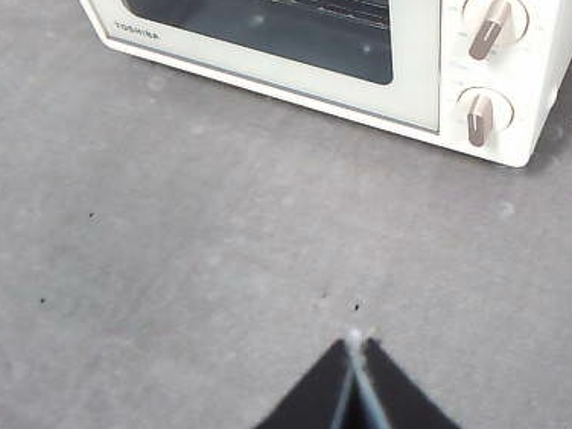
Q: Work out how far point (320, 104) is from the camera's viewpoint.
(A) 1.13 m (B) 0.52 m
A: B
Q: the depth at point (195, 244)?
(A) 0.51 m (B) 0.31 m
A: A
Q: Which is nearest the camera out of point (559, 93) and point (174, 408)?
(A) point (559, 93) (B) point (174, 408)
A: B
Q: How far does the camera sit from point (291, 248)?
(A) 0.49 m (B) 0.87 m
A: A
